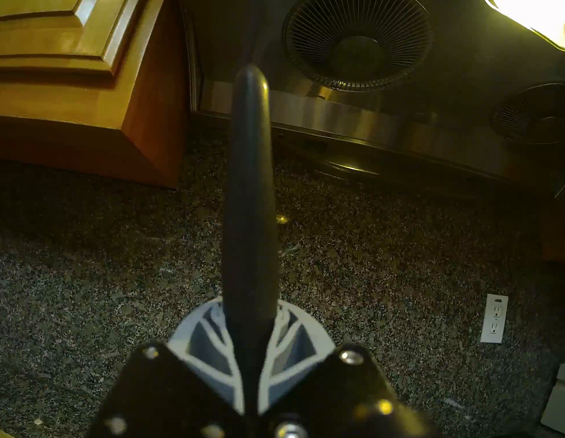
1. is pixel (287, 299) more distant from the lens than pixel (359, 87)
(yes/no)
yes
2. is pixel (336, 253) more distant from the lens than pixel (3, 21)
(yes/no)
yes
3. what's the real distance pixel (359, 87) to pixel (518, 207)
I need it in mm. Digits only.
538
